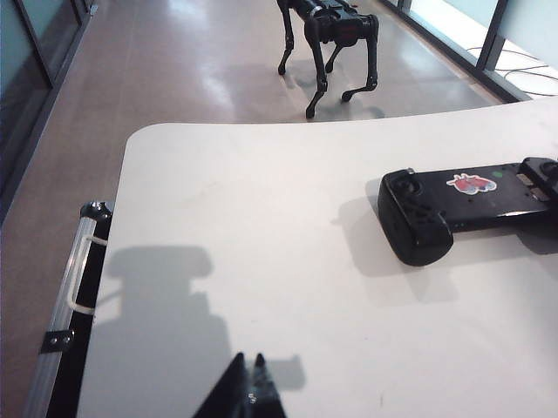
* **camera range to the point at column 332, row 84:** 219 cm
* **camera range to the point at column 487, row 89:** 217 cm
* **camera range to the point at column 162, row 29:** 275 cm
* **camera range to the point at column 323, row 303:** 34 cm
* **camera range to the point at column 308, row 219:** 42 cm
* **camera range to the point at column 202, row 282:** 35 cm
